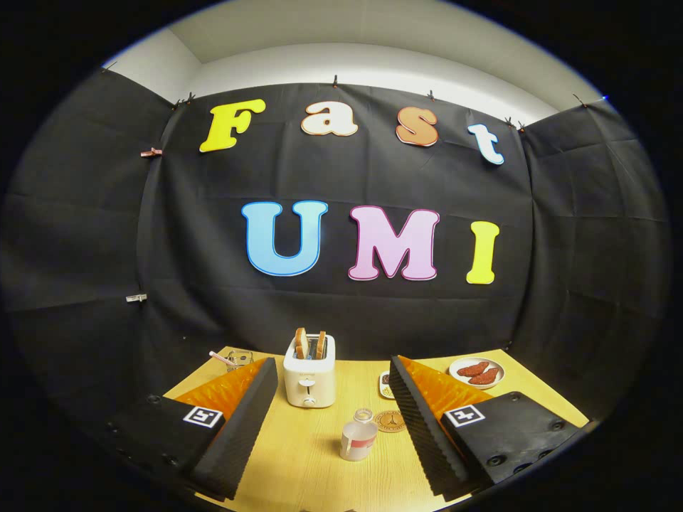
[request] Estimate the distance from the camera to the surface at (301,360). Measure in inches. Answer in a sentence.
[reply] In camera coordinates, the surface at (301,360) has a depth of 20.5 in.
[request] depth from camera for the surface at (204,166)
Measure in inches. Answer in a sentence.
[reply] The z-distance from the camera to the surface at (204,166) is 31.7 in.
[request] distance from camera to the round brown coaster at (389,421)? Measure in inches. Answer in a sentence.
[reply] Looking through the camera, the round brown coaster at (389,421) is about 17.3 in away.
[request] Who is nearer to the camera, the white toaster at (309,380) or the surface at (454,116)? Answer in a sentence.
[reply] Of the white toaster at (309,380) and the surface at (454,116), the shallower in depth is the white toaster at (309,380).
[request] Identify the one closer to the camera: the surface at (201,370) or the surface at (444,342). Answer in a sentence.
[reply] The nearer to the camera, of the surface at (201,370) and the surface at (444,342), is the surface at (201,370).
[request] What is the distance between the camera and the surface at (304,395)? Measure in inches. Answer in a sentence.
[reply] From where the picture was taken, the surface at (304,395) is about 19.3 in away.
[request] How far from the surface at (201,370) is the white toaster at (309,380)? Measure in inches. Answer in a sentence.
[reply] Going straight from the white toaster at (309,380) to the surface at (201,370) covers 18.7 in.
